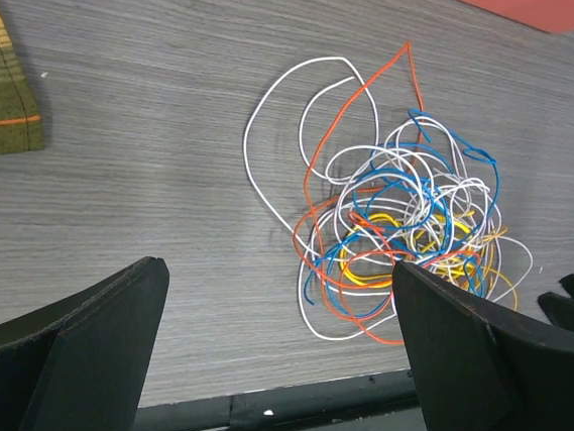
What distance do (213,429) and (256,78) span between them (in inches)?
10.85

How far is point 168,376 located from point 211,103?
0.634ft

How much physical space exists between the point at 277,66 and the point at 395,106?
0.106 meters

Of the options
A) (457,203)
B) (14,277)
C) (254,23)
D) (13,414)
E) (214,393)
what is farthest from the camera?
(457,203)

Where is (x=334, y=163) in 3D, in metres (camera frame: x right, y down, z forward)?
(0.037, -0.040, 0.307)

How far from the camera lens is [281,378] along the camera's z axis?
1.045ft

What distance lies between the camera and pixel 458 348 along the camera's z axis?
9.3cm

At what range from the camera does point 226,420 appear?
1.062 ft

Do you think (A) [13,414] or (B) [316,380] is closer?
(A) [13,414]

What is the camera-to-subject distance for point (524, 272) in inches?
16.51

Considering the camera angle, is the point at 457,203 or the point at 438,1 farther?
the point at 457,203

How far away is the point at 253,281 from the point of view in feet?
0.968

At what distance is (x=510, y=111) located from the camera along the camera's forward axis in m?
0.374

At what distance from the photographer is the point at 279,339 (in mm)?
312

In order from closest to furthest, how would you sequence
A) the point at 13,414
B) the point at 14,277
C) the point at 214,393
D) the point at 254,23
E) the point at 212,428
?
the point at 13,414
the point at 14,277
the point at 254,23
the point at 214,393
the point at 212,428

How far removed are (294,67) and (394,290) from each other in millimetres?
194

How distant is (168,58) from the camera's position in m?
0.248

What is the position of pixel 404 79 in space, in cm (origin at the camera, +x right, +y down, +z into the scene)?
(9.5, -11.0, 32.1)

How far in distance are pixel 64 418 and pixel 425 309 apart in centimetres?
9.3

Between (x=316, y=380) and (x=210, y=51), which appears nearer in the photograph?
(x=210, y=51)

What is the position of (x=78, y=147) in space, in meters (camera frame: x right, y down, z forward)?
(-0.125, -0.040, 0.236)

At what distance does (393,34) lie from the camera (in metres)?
0.310

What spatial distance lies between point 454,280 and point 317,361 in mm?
140
